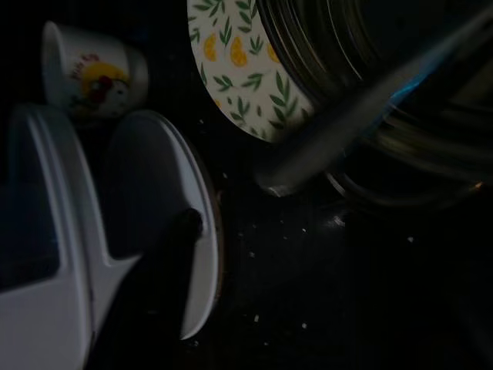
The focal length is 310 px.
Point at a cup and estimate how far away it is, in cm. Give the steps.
Pixel: (95, 75)
Endpoints: (81, 118), (102, 34)
Apparent size = √((102 - 81)² + (118 - 34)²) = 87 px
True size ≈ 7.9 cm
Distance = focal length × true size / apparent size = 310 × 7.9 / 87 = 28.1 cm
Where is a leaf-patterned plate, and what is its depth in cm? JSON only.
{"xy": [250, 86], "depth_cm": 19.8}
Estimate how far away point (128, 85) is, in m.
0.297
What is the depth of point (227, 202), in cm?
24.6
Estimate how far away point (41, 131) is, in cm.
19.2
